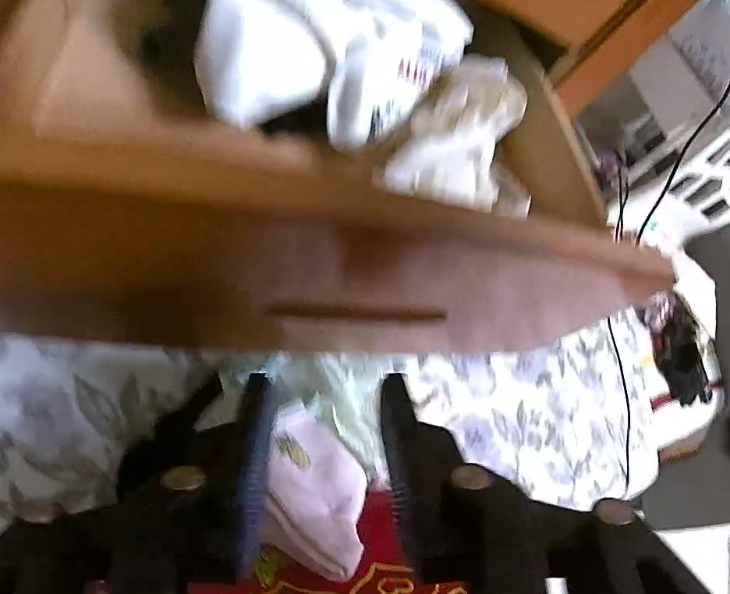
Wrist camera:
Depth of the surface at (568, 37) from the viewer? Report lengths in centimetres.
Looks like 30.8 centimetres.
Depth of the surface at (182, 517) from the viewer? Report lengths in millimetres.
The depth is 73 millimetres.
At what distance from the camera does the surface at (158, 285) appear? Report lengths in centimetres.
The depth is 16.6 centimetres.
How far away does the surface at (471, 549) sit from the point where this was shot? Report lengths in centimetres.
I'd estimate 6.9 centimetres.
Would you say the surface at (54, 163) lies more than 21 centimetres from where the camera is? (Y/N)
N.
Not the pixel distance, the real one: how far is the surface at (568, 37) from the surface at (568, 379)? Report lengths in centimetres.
That's roughly 41.3 centimetres.
